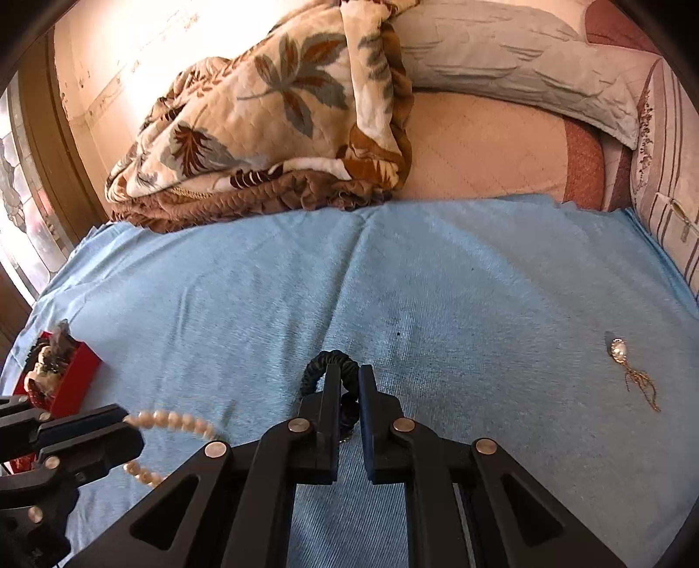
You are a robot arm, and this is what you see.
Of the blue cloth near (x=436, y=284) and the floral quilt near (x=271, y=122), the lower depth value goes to the blue cloth.
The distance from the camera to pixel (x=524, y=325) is 167 millimetres.
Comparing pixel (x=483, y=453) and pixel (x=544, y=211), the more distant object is pixel (x=544, y=211).
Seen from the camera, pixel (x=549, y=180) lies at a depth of 271 millimetres.
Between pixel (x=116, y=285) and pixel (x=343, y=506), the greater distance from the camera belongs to pixel (x=116, y=285).
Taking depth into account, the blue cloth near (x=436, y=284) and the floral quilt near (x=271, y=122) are 278 millimetres apart.
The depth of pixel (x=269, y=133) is 286 millimetres.
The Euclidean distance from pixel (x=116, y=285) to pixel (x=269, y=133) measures 344 millimetres.
